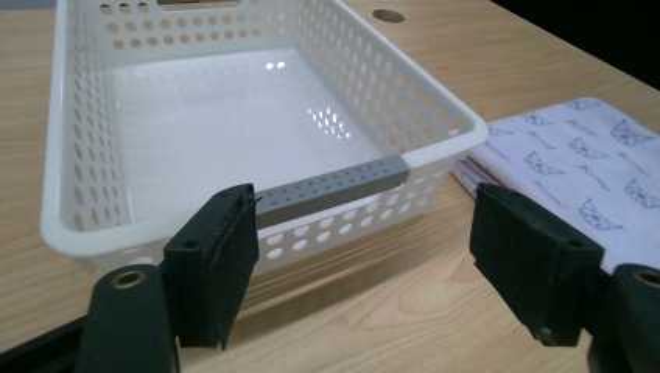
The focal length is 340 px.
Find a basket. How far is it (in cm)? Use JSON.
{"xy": [257, 92], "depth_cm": 32.7}
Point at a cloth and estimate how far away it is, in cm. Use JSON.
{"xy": [572, 153], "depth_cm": 27.9}
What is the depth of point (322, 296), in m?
0.199
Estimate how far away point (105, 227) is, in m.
0.165
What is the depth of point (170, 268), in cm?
6.7
